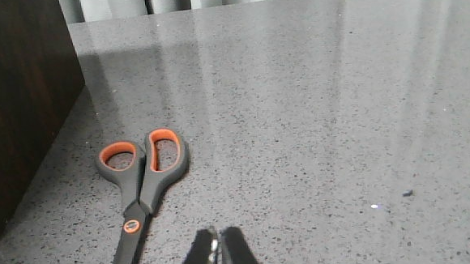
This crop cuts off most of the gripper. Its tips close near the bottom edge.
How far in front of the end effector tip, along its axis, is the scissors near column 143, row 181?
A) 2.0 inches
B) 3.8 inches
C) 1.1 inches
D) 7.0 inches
D)
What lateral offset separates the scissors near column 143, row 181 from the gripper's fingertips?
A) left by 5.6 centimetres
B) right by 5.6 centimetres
A)
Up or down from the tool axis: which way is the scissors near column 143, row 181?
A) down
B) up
A)
